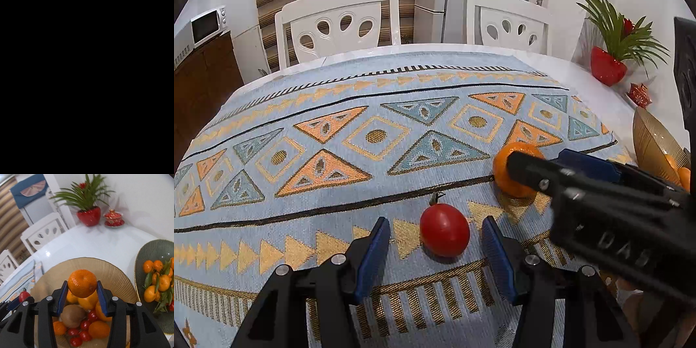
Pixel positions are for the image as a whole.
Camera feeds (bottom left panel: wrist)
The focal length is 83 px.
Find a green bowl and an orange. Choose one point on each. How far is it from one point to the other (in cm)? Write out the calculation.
Green bowl: pixel (148, 254), depth ≈ 17.7 cm
Orange: pixel (82, 283), depth ≈ 10.3 cm
Offset across the image ≈ 19.5 cm
Depth offset = 17.7 − 10.3 = 7.4 cm
Distance = √(offset across the image² + depth offset²) = √(19.5² + 7.4²) = 20.9 cm
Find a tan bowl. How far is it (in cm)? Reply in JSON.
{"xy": [115, 271], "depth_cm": 17.1}
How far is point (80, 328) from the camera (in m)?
0.146
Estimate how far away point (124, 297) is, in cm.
14.6
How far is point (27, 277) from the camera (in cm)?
33.6
